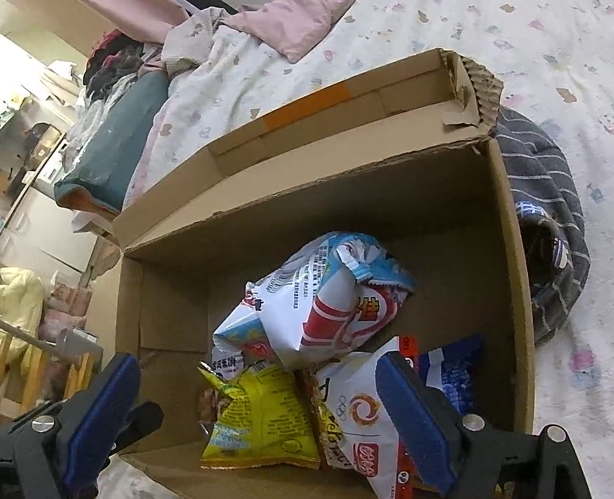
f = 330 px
Input: If I'm looking through this camera, how far away is the blue-and-white bag at pixel 314,296? Roughly is fine.
Output: 15 cm
Input: Please report the distance between the lens and the spot at pixel 163,191. Roughly is fine.
Output: 31 cm
Input: What depth would a depth sensor at the camera report for the yellow bag at pixel 257,419? Roughly is fine.
Output: 20 cm
Input: What's the z-distance of the white bag at pixel 356,419 from the camera? Roughly is fine.
Output: 15 cm
Input: i need the depth for the spot at pixel 152,452
Roughly is fine.
Output: 22 cm
Input: What's the z-distance of the spot at pixel 6,353 from the camera? Roughly is fine.
Output: 115 cm
